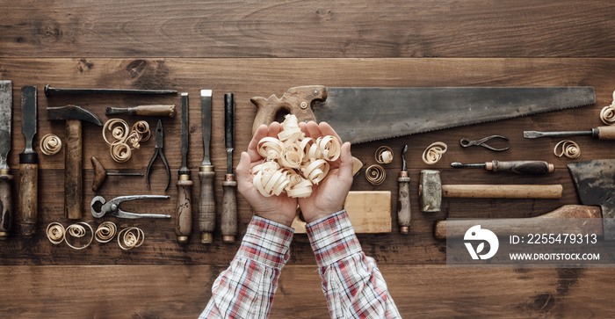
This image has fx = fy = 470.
* **distance camera to the chisel at column 206, row 172:** 0.919 m
* **larger in reality the hand saw at column 414, row 106 or the wooden block at column 363, row 212:** the hand saw
* **length of the chisel at column 206, row 172:** 0.296 m
* **the screwdriver at column 512, row 167 longest dimension:** 0.206 m
* **grip width for the screwdriver at column 512, row 167:** 0.023 m
* **estimated width of the chisel at column 206, row 172:** 0.027 m
